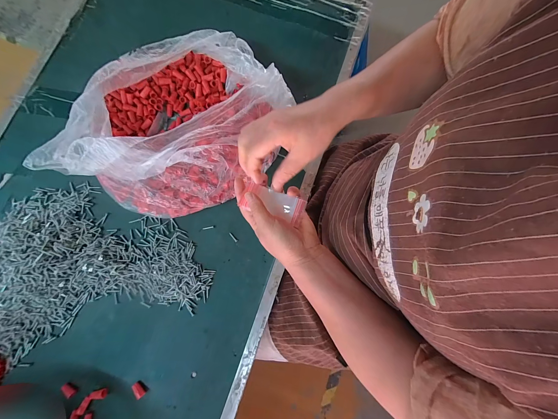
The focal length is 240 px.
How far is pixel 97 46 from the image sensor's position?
19.31 inches

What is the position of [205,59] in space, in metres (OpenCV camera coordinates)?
(-0.139, -0.287, 0.450)

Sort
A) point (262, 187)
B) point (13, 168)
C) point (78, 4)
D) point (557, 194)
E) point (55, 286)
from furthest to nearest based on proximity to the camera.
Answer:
point (78, 4), point (13, 168), point (55, 286), point (262, 187), point (557, 194)

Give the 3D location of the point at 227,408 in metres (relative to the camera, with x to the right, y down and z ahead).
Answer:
(-0.080, 0.312, 0.369)

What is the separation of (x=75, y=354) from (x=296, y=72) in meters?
0.644

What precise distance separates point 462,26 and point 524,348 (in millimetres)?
303

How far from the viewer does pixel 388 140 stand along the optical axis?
471mm

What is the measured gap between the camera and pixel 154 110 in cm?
44.4

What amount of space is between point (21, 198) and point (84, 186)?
110mm

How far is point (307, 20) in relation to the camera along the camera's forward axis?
1.648 feet

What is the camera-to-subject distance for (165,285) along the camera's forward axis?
1.294 ft

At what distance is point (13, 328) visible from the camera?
1.242ft

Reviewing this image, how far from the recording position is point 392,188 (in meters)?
0.237

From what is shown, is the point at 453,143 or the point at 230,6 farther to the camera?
the point at 230,6

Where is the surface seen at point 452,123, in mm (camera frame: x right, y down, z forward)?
(134, -66, 181)

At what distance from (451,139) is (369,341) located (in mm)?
223

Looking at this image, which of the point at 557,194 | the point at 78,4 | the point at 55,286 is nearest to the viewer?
the point at 557,194

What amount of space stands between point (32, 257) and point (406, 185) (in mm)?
543

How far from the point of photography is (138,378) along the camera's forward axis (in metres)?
0.380

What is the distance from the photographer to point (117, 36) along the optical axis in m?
0.489

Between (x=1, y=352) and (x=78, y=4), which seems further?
(x=78, y=4)

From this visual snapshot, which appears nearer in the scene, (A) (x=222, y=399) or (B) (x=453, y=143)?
(B) (x=453, y=143)

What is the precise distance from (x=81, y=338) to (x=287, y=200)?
1.332 feet
